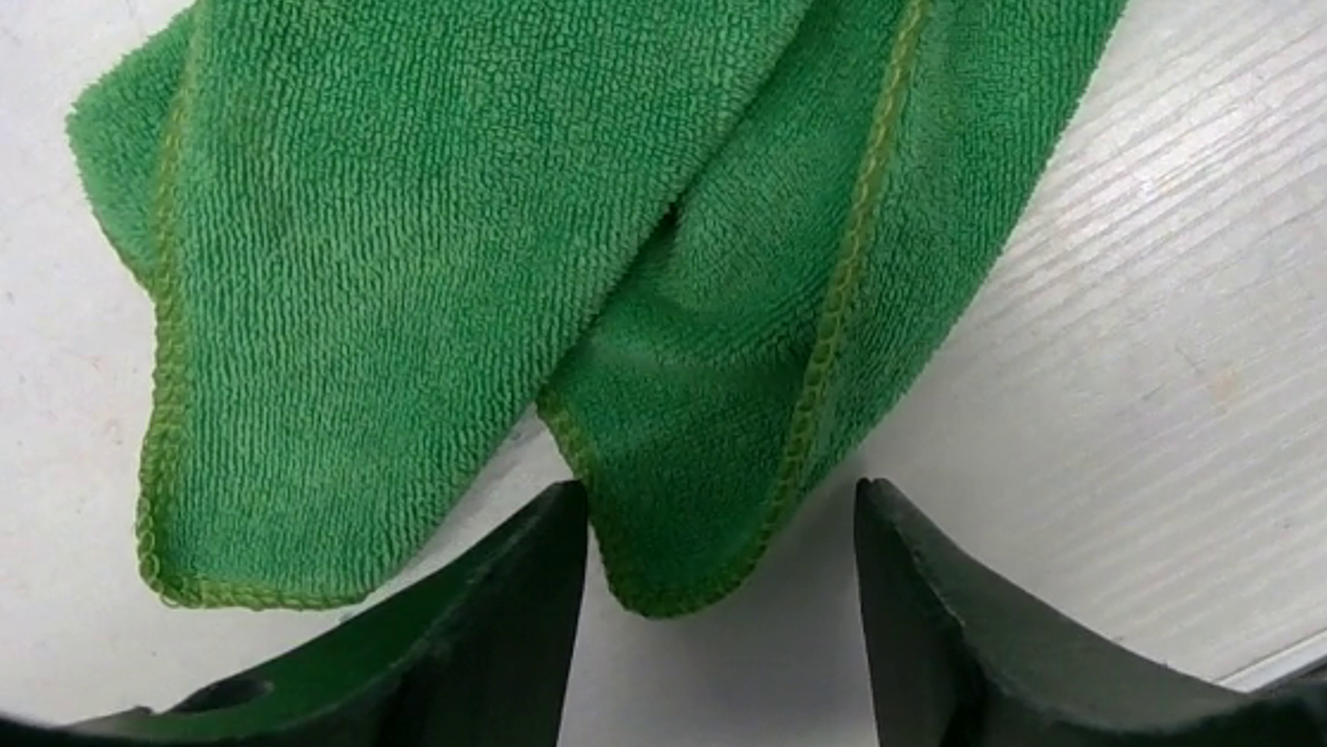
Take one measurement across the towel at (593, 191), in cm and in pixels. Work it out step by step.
Actual span: about 13.4 cm
Edge pixels: (86, 191), (1033, 191)
Span in pixels = 1033 - 86 = 947 px
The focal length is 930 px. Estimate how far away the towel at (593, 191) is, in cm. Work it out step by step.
Distance = focal length * actual span / span in pixels = 930 * 13.4 / 947 = 13.2 cm
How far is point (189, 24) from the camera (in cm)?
12.6
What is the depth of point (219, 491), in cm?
14.0
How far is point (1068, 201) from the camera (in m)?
0.142
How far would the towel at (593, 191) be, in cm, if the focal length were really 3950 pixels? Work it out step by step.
Distance = focal length * actual span / span in pixels = 3950 * 13.4 / 947 = 55.9 cm
